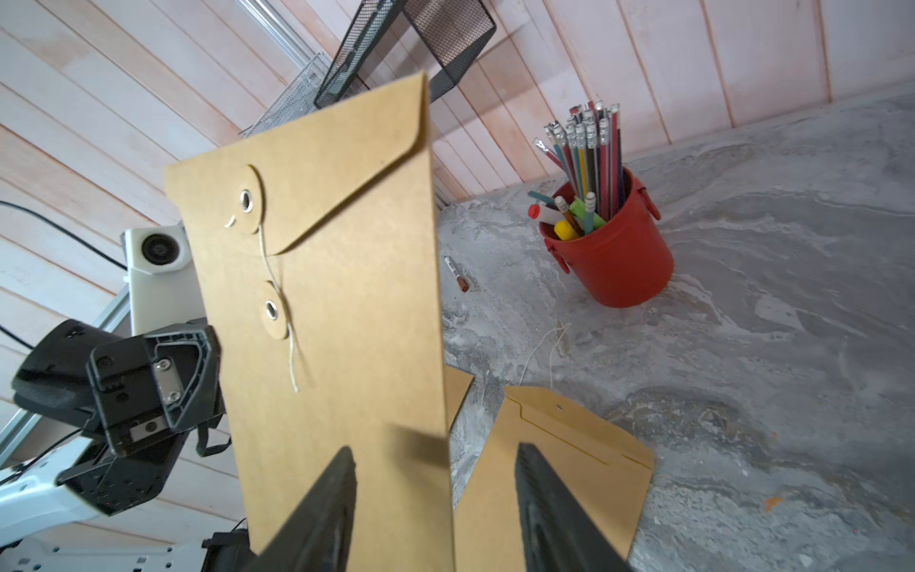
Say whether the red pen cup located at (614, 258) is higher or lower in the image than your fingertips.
Higher
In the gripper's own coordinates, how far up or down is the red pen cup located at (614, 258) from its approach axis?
1.3 inches down
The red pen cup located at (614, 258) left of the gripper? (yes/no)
No
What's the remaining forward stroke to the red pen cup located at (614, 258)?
Approximately 9.1 inches
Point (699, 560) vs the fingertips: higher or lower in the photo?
Lower
